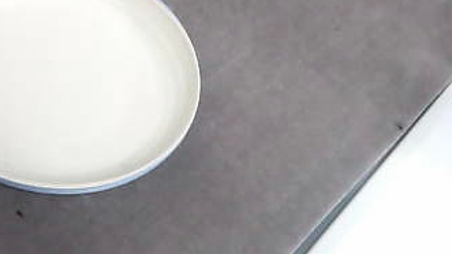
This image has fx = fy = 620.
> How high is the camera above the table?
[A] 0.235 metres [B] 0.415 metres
[B]
